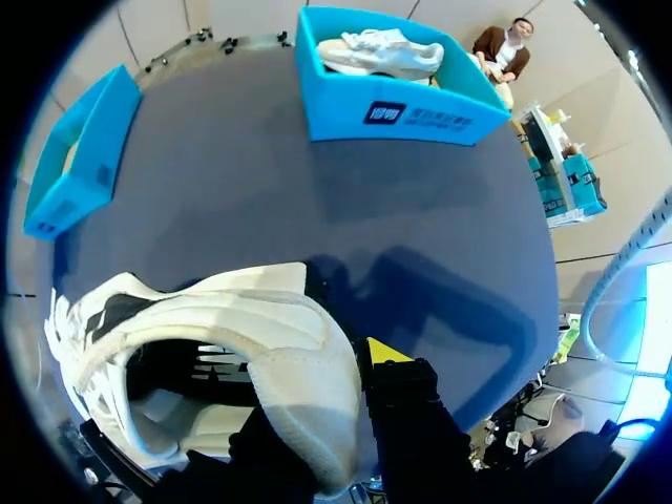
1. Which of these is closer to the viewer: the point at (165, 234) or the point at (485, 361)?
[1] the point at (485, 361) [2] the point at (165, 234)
2
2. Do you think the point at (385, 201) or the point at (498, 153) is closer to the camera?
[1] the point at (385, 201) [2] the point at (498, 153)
1
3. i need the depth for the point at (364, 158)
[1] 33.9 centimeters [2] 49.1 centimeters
1
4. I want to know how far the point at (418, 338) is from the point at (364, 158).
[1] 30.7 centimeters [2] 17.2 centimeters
1
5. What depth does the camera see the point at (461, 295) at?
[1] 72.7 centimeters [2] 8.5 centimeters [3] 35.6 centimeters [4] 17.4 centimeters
3
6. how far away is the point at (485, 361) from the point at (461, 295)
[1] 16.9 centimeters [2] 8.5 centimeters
1
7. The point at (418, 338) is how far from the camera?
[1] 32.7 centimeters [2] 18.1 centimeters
1
